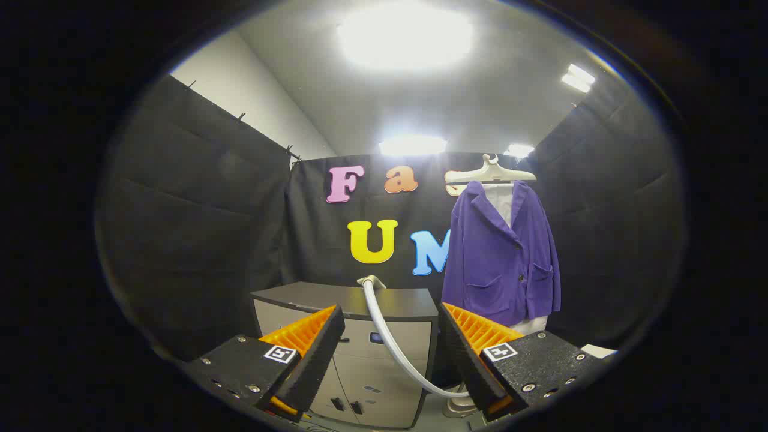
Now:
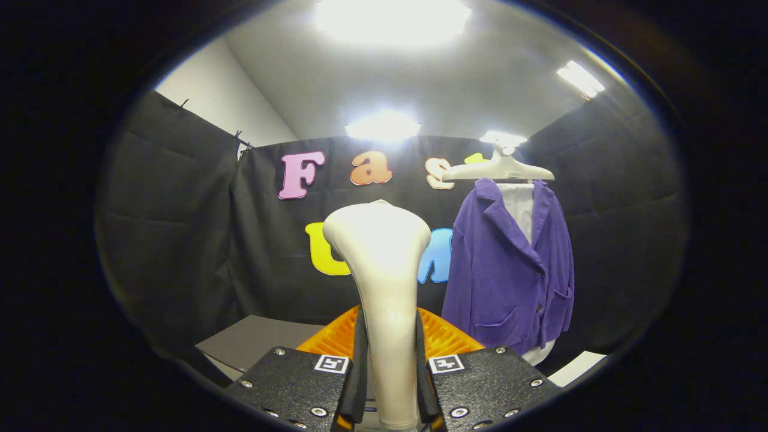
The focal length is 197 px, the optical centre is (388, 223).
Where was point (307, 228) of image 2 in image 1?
[349, 225]
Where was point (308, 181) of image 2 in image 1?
[351, 189]
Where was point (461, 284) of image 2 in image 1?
[455, 253]
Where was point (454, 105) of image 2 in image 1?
[476, 121]
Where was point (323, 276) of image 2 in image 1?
[359, 264]
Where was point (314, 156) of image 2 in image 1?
[355, 169]
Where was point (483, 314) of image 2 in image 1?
[473, 276]
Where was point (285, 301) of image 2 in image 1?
[324, 283]
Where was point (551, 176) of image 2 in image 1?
[532, 177]
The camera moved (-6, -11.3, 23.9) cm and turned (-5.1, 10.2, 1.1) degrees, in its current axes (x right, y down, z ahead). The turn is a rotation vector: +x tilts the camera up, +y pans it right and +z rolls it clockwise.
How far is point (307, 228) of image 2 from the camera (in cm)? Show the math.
Match in image 1: (349, 225)
Lens distortion: small
Without the rotation = (349, 225) rotated by (5.1, -10.2, -1.1) degrees = (310, 208)
Disparity in y = 208 - 228 = -20 px
Pixels from centre = 208 - 223 = -15 px
Depth = (focal length · move down - pixels from centre · move ahead) / disparity = (197 · (-11.3) - (-15) · 23.9) / (-20) = (-2226.1 - (-358.5)) / (-20) = -1867.6 / (-20) = 93.4 cm
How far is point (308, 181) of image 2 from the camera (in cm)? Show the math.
Match in image 1: (351, 189)
Lens distortion: too large to triangulate
Depth by eye ≈ 96.4 cm
